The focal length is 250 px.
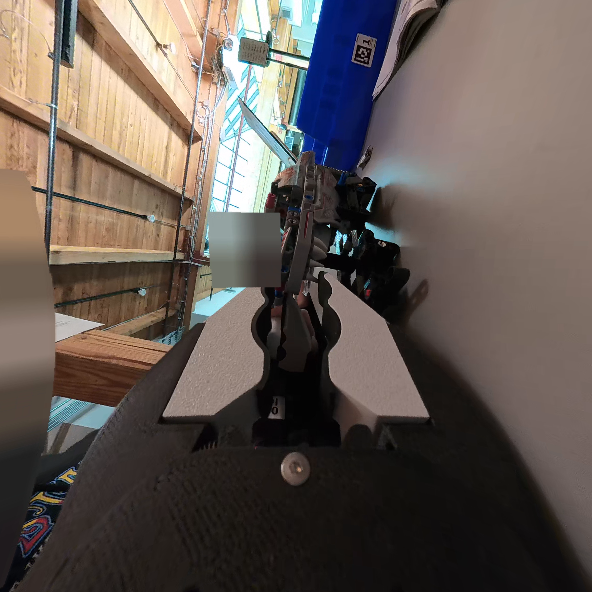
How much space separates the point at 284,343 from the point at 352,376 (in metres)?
0.122

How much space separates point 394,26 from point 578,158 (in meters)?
0.408

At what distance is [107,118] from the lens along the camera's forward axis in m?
3.080

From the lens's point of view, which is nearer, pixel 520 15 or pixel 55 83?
pixel 520 15

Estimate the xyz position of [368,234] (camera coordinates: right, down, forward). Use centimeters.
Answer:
(4.4, -3.7, 15.1)

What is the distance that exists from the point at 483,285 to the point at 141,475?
106 mm

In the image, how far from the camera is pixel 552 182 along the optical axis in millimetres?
66

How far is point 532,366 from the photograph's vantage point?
0.198 ft

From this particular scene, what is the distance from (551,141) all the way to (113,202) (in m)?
4.464

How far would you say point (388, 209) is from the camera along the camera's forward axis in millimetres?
192

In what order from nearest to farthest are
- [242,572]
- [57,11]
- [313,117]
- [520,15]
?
[242,572]
[520,15]
[313,117]
[57,11]

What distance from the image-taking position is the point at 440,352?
0.312ft

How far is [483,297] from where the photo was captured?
80 millimetres

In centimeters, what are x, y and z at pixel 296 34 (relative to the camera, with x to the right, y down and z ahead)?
(0.9, -504.8, 478.7)

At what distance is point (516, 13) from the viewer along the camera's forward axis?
0.094m

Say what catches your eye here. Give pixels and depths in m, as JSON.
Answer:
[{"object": "blue plastic bin", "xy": [339, 80], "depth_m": 0.357}, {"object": "pale grey tabletop", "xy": [496, 224], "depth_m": 0.081}]

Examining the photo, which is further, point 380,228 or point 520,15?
point 380,228

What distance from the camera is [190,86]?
4559 millimetres
